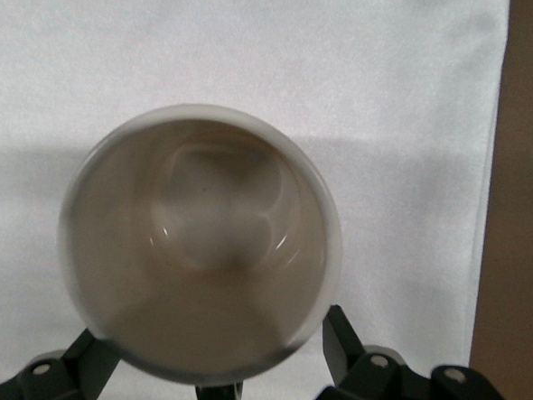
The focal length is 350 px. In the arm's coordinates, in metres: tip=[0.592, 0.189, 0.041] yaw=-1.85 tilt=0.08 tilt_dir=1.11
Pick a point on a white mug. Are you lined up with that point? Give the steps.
White mug: at (201, 251)
Going straight down, the gripper lands at: (223, 311)
Gap right in the picture ≈ -0.014 m
Gap up in the picture ≈ 0.023 m
Picture right, in the arm's axes = (cos(yaw), sin(yaw)) = (cos(-1.85), sin(-1.85)) = (-0.276, -0.961)
Picture up, in the arm's axes = (-sin(yaw), cos(yaw)) = (0.961, -0.276)
Move = gap right × picture right + gap up × picture up = -0.014 × (-0.276, -0.961) + 0.023 × (0.961, -0.276) = (0.026, 0.007) m
New position = tip + move = (0.592, 0.189) + (0.026, 0.007) = (0.618, 0.196) m
Length of the move = √(0.026² + 0.007²) = 0.027 m
Lined up (within 0.02 m)? 0.027 ≥ 0.02, so no
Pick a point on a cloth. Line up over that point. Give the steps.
Cloth: at (371, 65)
Going straight down, the gripper lands at: (223, 311)
Gap right in the picture ≈ 0.073 m
Gap up in the picture ≈ 0.118 m
Picture right, in the arm's axes = (cos(yaw), sin(yaw)) = (cos(-1.85), sin(-1.85)) = (-0.276, -0.961)
Picture up, in the arm's axes = (-sin(yaw), cos(yaw)) = (0.961, -0.276)
Move = gap right × picture right + gap up × picture up = 0.073 × (-0.276, -0.961) + 0.118 × (0.961, -0.276) = (0.093, -0.103) m
New position = tip + move = (0.592, 0.189) + (0.093, -0.103) = (0.685, 0.086) m
Length of the move = √(0.093² + (-0.103)²) = 0.139 m
Lined up before the move (within 0.02 m)? 0.139 ≥ 0.02, so no
